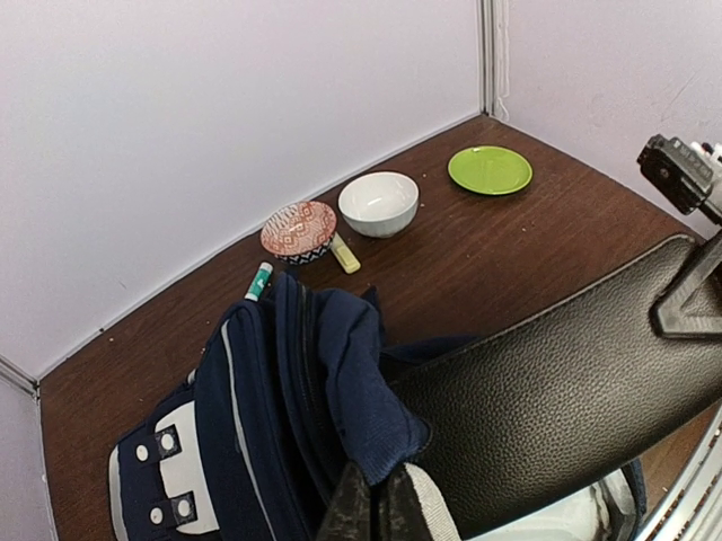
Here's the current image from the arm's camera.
What's the distance to the spot at pixel (600, 258) from the camera position?
=> about 49.1 centimetres
Distance of the spot at pixel (141, 260) from the lens?
=> about 57.7 centimetres
Checking: how far is the spot at pixel (511, 497) from my camera right now?
=> about 15.4 centimetres
